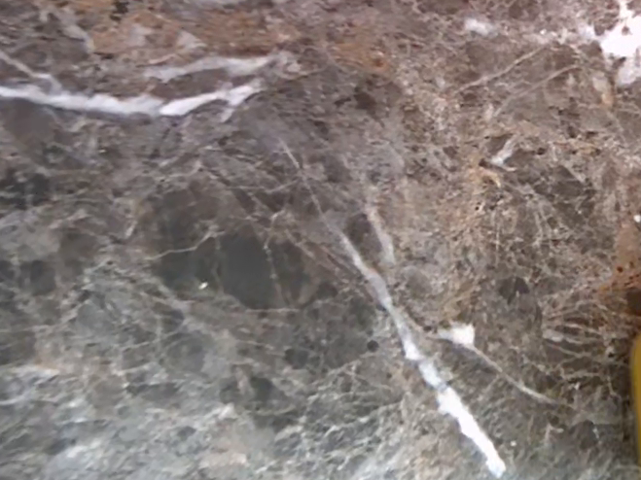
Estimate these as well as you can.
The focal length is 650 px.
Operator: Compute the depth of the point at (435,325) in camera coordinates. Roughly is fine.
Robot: 20 centimetres
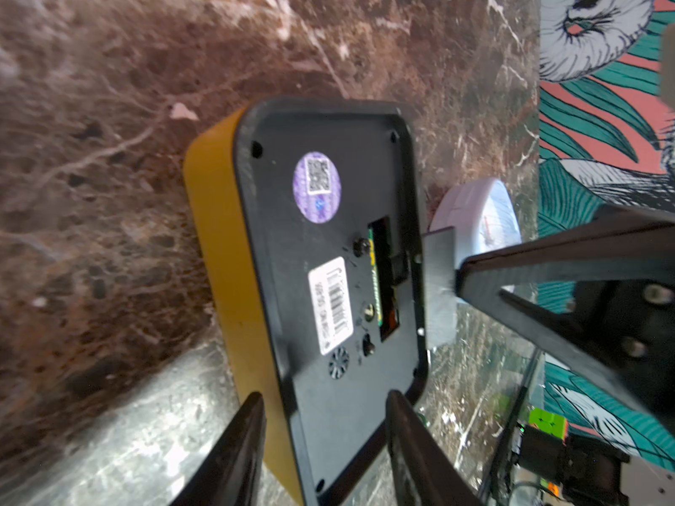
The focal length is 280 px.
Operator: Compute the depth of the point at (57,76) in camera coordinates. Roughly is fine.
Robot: 7 centimetres
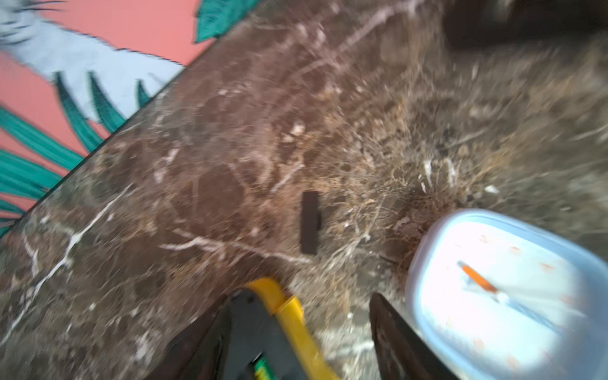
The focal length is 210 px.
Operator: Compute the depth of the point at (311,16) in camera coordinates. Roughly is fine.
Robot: 26 centimetres
